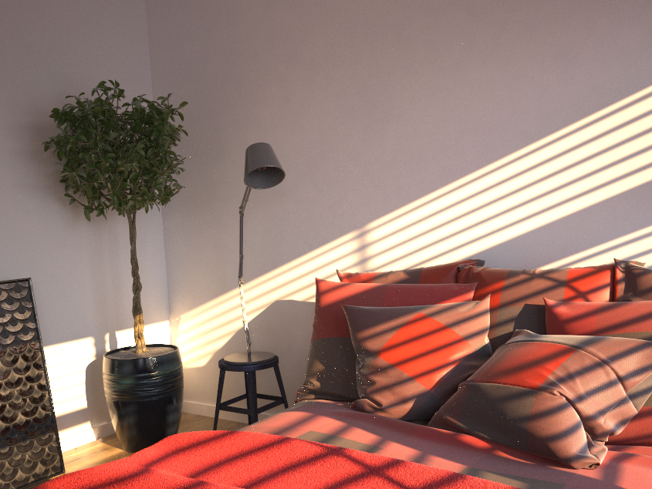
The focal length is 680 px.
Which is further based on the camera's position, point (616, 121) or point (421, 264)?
point (421, 264)

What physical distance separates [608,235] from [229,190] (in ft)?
7.09

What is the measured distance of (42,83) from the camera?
3.78 meters

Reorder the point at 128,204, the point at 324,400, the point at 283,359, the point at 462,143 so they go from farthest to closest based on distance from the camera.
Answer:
1. the point at 283,359
2. the point at 128,204
3. the point at 462,143
4. the point at 324,400

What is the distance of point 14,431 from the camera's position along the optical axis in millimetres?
3300

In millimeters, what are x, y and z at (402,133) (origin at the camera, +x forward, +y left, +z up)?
(3451, -381, 552)

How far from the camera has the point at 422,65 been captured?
3.37 metres

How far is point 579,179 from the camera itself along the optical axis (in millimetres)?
2984

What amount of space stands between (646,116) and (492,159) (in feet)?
2.19

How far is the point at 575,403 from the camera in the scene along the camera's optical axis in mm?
2019

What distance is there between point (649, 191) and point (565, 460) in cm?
140

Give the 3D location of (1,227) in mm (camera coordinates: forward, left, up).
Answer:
(3557, 1674, 88)

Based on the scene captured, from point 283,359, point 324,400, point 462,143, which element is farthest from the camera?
point 283,359

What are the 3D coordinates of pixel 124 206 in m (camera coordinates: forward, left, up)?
(3.57, 1.04, 0.20)

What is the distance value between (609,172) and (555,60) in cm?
54

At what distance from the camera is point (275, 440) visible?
6.37 ft

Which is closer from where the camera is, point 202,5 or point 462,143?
point 462,143

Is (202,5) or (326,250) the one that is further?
(202,5)

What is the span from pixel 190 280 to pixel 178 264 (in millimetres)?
142

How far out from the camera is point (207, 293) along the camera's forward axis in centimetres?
428

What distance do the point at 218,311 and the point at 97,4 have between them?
6.34ft

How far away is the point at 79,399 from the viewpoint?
390cm

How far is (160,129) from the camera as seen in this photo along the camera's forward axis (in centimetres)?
359
